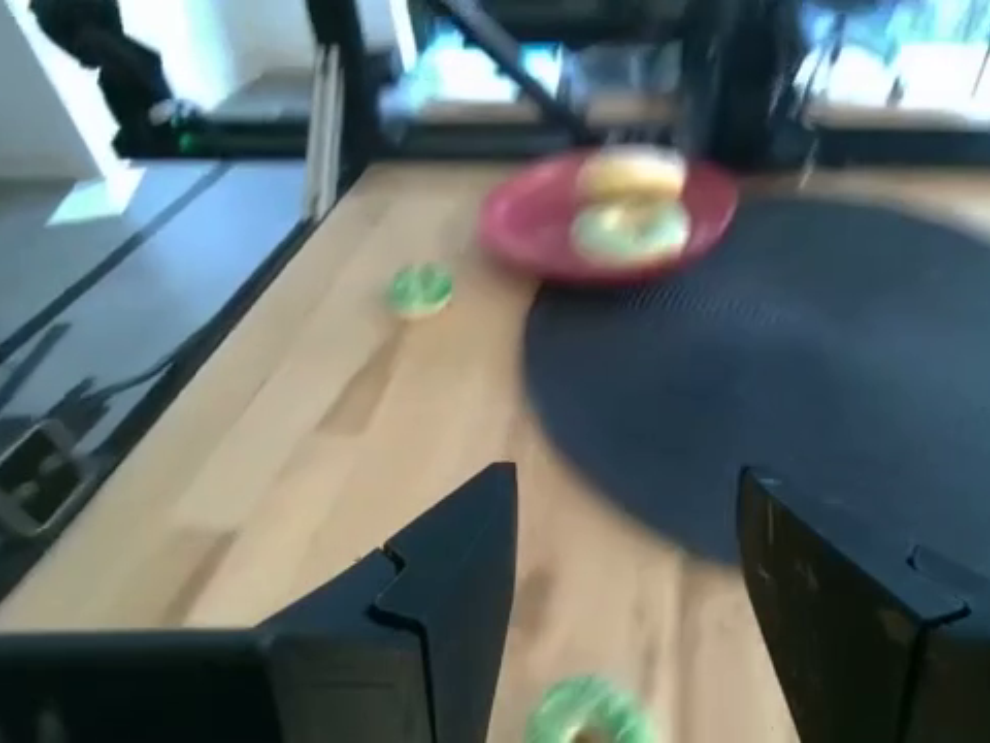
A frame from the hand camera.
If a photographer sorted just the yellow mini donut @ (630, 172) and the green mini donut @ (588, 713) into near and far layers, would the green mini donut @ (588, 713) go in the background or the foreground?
the foreground

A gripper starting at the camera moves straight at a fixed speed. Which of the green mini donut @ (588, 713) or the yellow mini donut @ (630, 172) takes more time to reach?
the yellow mini donut

